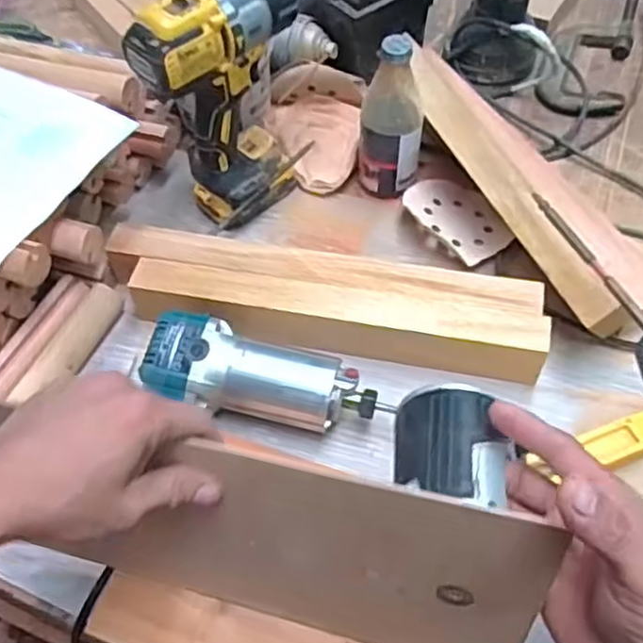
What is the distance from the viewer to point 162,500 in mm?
372

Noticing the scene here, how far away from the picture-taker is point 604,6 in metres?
0.96

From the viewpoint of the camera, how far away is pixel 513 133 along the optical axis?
74.2 centimetres

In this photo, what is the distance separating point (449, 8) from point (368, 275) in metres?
0.56

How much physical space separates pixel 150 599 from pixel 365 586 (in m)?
0.18

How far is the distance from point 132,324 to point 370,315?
241 millimetres

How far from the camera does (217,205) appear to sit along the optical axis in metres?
0.71

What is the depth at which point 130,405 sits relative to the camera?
357 millimetres

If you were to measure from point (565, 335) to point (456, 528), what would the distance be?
1.054 feet

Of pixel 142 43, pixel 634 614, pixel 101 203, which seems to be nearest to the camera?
pixel 634 614

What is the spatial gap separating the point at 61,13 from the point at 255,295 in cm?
62.5

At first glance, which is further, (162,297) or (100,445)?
(162,297)

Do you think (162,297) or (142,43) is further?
(162,297)

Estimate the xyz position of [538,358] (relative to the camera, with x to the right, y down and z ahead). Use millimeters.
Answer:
(182, 31, 598)

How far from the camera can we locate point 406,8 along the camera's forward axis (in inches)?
33.22

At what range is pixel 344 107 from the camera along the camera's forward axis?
841mm

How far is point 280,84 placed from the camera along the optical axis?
821 mm

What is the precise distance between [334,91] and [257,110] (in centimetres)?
10.6

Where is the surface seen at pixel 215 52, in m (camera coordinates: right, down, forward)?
(-0.088, -0.222, 0.577)

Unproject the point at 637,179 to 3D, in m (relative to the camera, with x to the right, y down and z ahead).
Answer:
(0.341, -0.153, 0.775)

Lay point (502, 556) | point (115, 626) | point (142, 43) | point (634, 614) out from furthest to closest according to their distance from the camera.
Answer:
point (142, 43), point (115, 626), point (502, 556), point (634, 614)

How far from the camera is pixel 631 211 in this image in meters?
0.75

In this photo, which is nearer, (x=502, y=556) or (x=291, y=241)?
(x=502, y=556)
